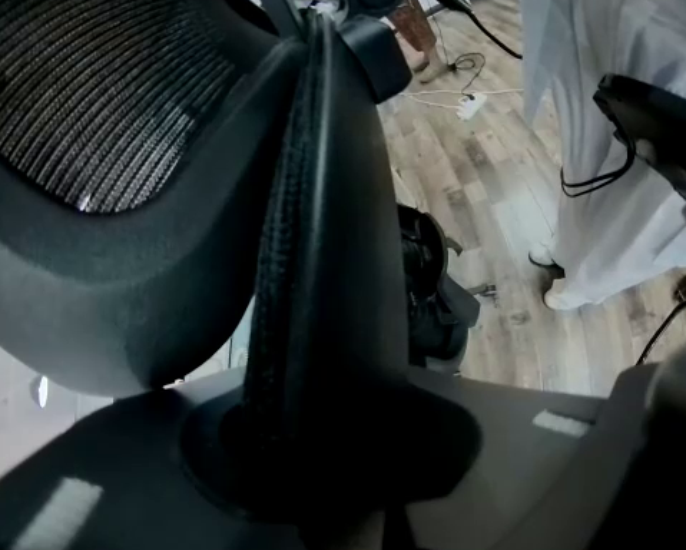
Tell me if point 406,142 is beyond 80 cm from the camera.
yes
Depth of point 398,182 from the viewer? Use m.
0.995 m
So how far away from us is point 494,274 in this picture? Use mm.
835 mm
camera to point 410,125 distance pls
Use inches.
50.5 in
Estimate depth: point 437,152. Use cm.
111.5 cm
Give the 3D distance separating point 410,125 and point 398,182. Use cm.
68.7 cm
